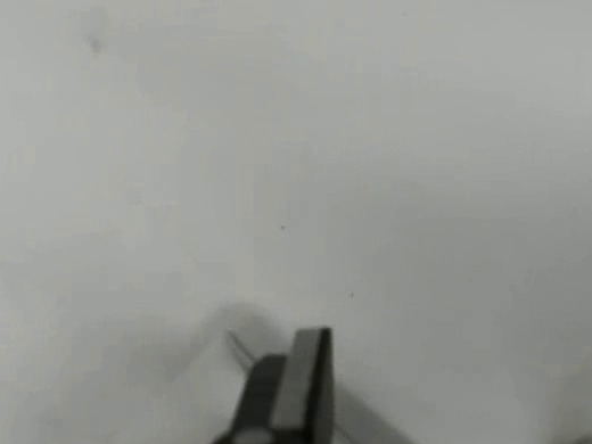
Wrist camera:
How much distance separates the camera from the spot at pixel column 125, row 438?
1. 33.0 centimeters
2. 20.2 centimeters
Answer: 1. 33.0 centimeters
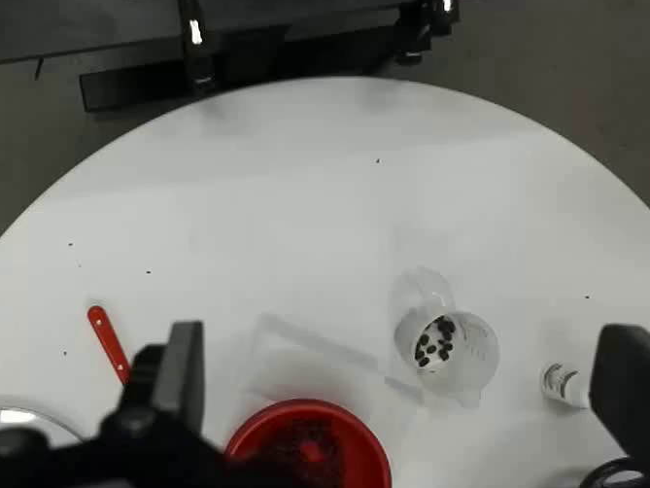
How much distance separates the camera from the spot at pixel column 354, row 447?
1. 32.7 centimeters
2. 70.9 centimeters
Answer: 2. 70.9 centimeters
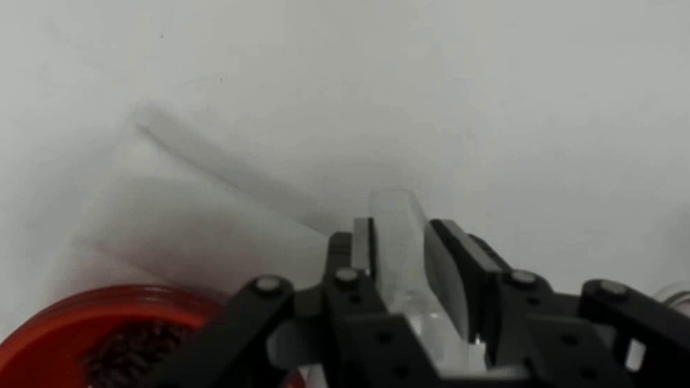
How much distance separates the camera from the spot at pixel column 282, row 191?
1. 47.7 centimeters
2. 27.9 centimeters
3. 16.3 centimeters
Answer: 2. 27.9 centimeters
